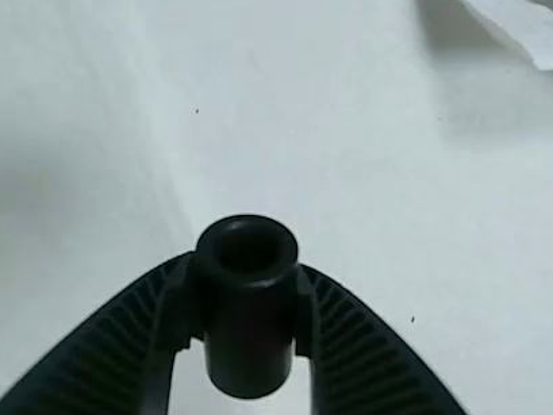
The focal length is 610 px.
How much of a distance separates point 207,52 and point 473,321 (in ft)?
0.458

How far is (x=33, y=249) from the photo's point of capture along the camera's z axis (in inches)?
8.24

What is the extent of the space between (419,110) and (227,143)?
70 millimetres

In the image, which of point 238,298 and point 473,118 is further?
point 473,118

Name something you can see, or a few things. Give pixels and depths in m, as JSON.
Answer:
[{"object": "black sleeve", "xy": [248, 334], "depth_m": 0.126}]

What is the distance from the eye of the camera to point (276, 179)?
0.216 metres

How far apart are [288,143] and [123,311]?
11.4 cm

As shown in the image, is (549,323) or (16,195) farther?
(549,323)

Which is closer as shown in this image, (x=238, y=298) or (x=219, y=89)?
(x=238, y=298)

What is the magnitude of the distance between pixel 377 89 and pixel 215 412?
132mm

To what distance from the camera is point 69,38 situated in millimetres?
201

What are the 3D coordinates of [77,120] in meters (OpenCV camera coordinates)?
(-0.067, -0.029, 0.205)

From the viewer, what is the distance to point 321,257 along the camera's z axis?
0.222 m

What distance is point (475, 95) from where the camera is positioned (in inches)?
8.66

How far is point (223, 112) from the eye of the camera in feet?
0.691

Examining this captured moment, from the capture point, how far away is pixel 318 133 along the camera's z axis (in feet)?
0.707

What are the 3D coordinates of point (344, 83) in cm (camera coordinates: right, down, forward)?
(2.4, -4.4, 21.4)

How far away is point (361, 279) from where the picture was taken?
225 millimetres
